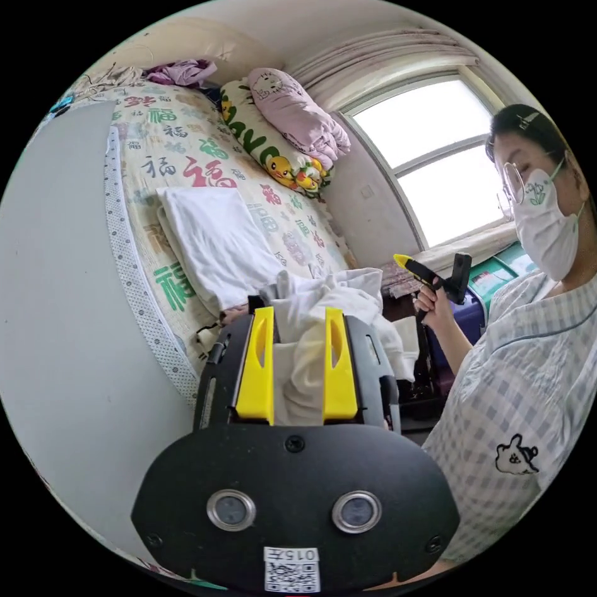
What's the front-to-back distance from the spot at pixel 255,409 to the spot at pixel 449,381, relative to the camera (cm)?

71.2

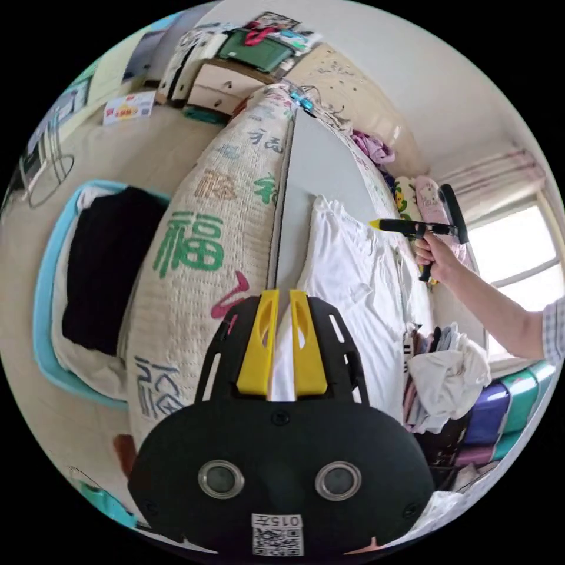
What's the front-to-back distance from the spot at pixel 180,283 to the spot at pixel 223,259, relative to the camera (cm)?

3.4

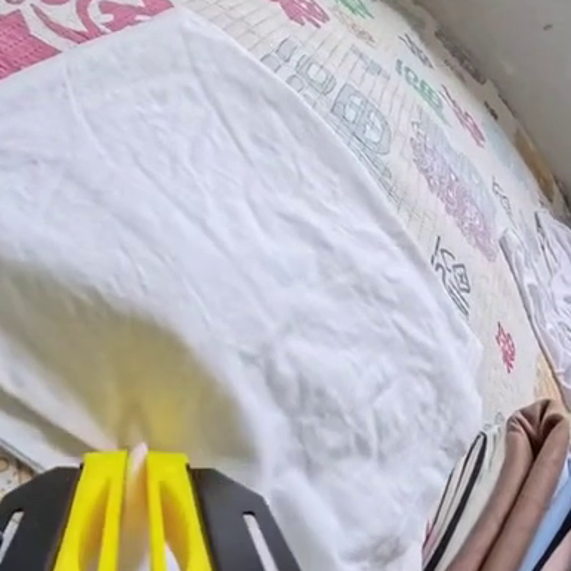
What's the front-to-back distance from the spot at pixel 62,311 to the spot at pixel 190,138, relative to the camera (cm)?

7.0

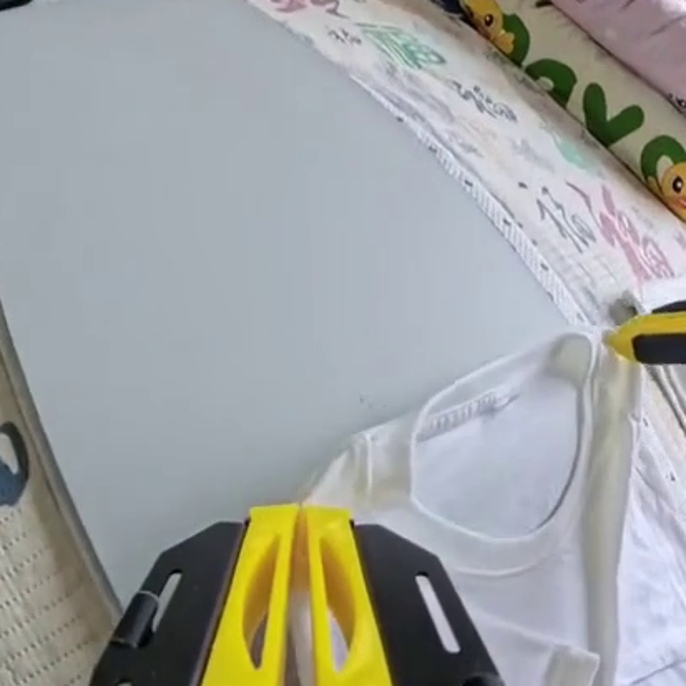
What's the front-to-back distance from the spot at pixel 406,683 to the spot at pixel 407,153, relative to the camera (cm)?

43.2

